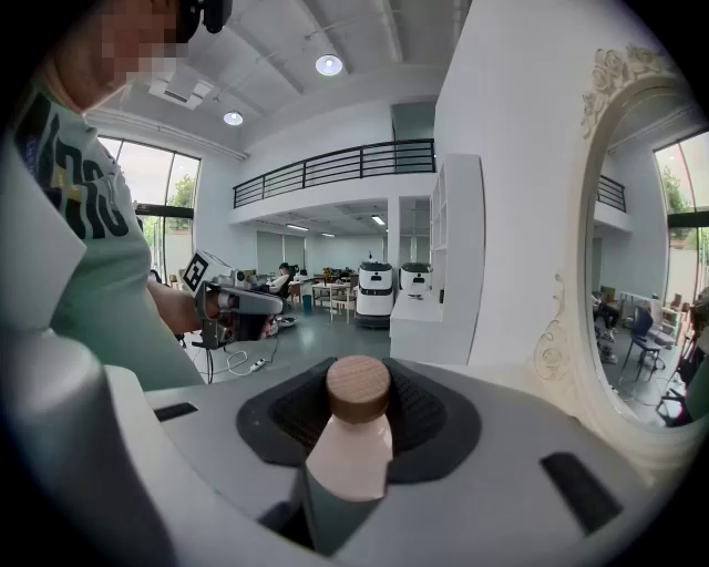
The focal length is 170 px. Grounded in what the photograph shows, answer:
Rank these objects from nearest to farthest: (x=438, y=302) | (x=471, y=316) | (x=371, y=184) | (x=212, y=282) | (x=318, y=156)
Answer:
1. (x=212, y=282)
2. (x=471, y=316)
3. (x=438, y=302)
4. (x=371, y=184)
5. (x=318, y=156)

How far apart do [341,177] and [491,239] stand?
3518 millimetres

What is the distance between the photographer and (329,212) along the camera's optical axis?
4361 mm

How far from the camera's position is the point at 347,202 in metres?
3.367

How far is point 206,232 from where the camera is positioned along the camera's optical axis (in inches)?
157.99

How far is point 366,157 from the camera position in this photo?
3186mm

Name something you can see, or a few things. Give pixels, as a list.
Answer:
- round wooden cap [358, 387]
- small bottle [352, 441]

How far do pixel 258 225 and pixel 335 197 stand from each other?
3744 millimetres

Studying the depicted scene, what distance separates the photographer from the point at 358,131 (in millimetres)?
3190

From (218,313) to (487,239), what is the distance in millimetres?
1266

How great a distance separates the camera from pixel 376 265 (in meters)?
2.599

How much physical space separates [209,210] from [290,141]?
323.6 centimetres

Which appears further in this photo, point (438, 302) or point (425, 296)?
point (425, 296)

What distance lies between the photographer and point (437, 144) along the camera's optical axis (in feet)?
7.735

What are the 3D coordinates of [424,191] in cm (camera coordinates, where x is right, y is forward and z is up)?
(128.0, 281.9, 170.6)

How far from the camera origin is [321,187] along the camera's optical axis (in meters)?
3.461

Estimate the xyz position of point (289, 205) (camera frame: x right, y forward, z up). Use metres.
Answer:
(-1.673, 3.786, 1.881)

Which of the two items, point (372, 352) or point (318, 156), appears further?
point (318, 156)
